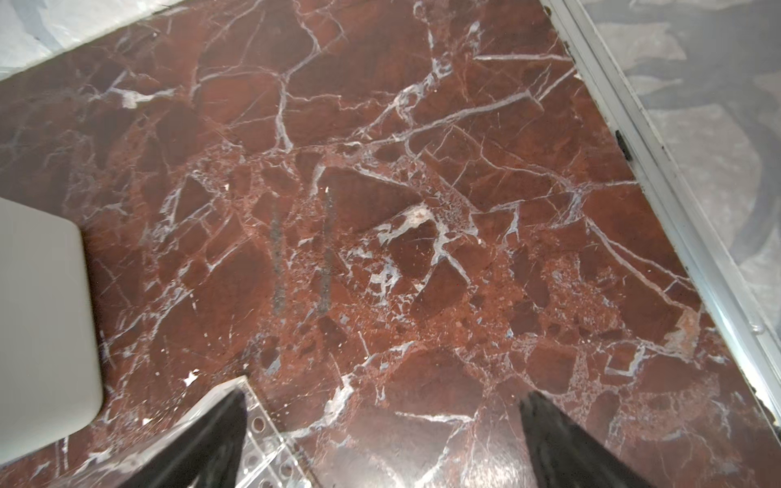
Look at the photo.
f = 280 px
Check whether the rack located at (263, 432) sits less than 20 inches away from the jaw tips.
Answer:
yes
